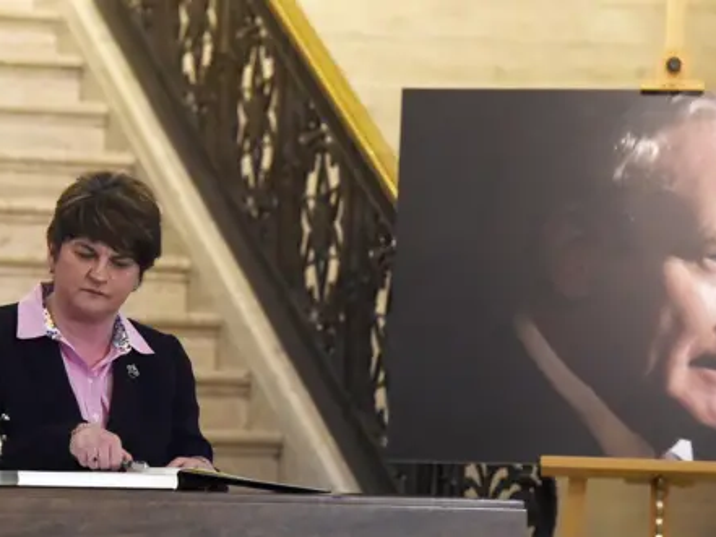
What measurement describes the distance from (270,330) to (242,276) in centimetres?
46

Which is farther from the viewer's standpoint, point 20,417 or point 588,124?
point 588,124

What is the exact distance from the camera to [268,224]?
12.8 m

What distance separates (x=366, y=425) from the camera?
37.5 ft

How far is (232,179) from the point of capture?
43.9 ft

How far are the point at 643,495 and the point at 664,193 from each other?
21.0 feet

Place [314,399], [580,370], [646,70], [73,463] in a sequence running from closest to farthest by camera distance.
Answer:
[73,463] < [580,370] < [314,399] < [646,70]

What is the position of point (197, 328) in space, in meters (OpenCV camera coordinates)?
(-0.56, 0.21, 12.60)

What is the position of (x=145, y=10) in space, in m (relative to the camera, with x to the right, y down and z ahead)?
(-0.87, -1.06, 14.78)

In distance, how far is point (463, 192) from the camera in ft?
31.3

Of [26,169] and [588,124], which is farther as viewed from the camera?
[26,169]

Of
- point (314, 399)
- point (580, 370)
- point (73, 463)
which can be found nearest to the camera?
point (73, 463)

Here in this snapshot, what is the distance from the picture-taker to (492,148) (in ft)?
31.3

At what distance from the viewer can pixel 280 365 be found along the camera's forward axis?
1212 centimetres

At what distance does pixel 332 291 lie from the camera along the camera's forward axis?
11937 mm

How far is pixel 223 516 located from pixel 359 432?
642 cm

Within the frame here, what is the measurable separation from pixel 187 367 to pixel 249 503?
2739mm

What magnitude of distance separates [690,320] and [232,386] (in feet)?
10.4

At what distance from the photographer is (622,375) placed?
9.27 meters

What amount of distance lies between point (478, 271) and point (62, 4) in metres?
6.17

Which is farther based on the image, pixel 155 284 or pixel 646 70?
pixel 646 70

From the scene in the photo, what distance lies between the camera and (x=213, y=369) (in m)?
12.5

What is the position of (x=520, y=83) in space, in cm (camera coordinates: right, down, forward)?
(74, -84, 1648)
